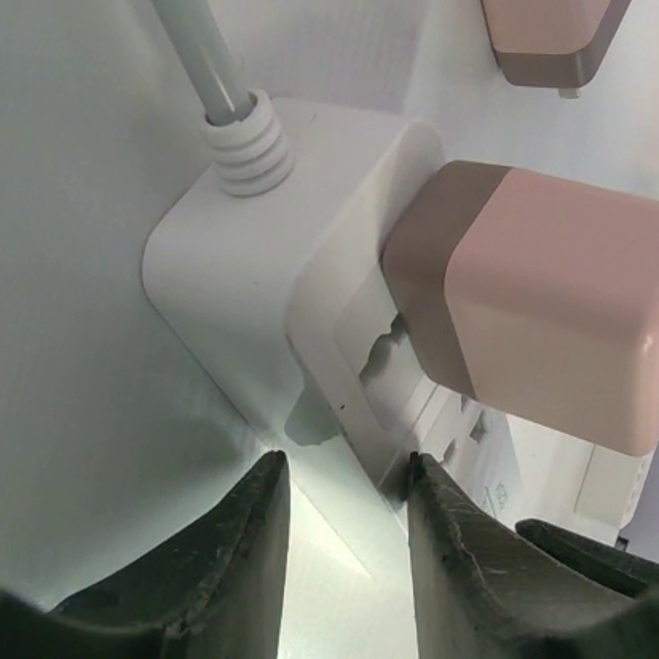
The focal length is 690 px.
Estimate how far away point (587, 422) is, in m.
0.118
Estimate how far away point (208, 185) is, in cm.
11.3
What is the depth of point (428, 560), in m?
0.105
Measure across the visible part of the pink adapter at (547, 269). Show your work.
Real size ≈ 4.2 cm
Opposite edges: (513, 414), (568, 181)
Apparent size = √((568 - 513)² + (414 - 181)²) = 239 px
